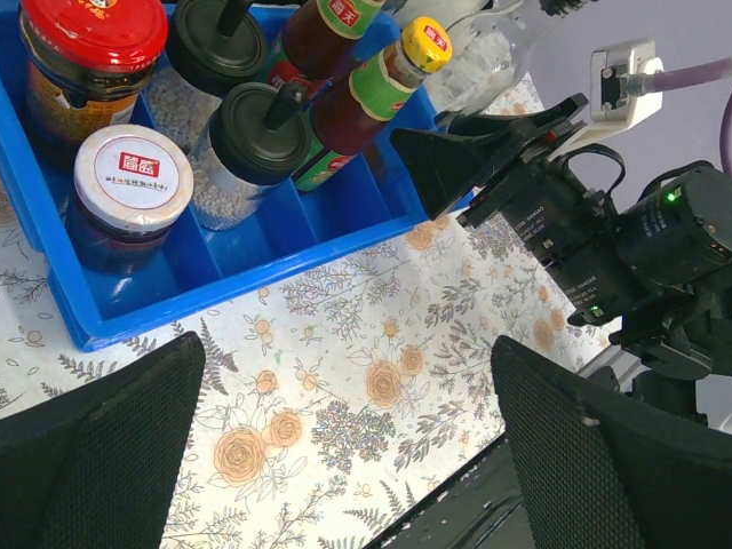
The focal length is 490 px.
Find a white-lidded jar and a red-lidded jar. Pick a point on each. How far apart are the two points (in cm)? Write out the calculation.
White-lidded jar: at (133, 170), depth ≈ 26.9 cm
Red-lidded jar: at (92, 39), depth ≈ 23.3 cm
Difference in the image plane ≈ 5.5 cm
Depth difference = 26.9 - 23.3 = 3.6 cm
Distance = sqrt(difference in the image plane^2 + depth difference^2) = sqrt(5.5^2 + 3.6^2) = 6.6 cm
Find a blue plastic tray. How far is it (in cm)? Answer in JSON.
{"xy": [116, 302], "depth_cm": 33.6}
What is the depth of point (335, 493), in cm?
39.5
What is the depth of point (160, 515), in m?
0.115
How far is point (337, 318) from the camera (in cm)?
44.2
